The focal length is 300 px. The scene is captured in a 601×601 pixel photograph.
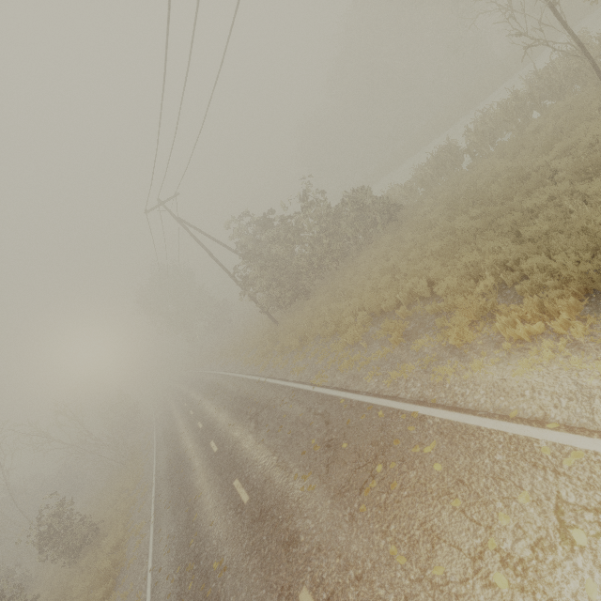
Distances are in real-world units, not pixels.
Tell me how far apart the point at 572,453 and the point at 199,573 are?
839cm

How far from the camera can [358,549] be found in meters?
4.70

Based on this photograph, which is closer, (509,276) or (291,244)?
(509,276)

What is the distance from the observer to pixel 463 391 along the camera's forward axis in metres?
5.72

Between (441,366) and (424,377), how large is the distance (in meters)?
0.45

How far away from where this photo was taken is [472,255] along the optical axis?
27.1 ft

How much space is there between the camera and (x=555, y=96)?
12984 mm

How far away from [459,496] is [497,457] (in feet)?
2.49

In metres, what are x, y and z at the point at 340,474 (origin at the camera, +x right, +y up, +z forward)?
(0.82, -3.60, 6.20)

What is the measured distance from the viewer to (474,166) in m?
15.2

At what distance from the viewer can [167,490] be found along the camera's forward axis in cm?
1366

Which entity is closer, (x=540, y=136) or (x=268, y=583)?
(x=268, y=583)

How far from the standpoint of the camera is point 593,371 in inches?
170

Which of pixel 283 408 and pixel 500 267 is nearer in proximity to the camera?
pixel 500 267

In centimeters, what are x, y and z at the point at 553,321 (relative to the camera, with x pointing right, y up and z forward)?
(425, -35, 505)

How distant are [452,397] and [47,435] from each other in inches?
1204

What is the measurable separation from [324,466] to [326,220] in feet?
48.2

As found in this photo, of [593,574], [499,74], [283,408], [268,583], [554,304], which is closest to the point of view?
[593,574]

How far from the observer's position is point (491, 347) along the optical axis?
6.00 meters

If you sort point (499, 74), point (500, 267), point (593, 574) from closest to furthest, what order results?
point (593, 574)
point (500, 267)
point (499, 74)

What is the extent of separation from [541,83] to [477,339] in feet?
49.5
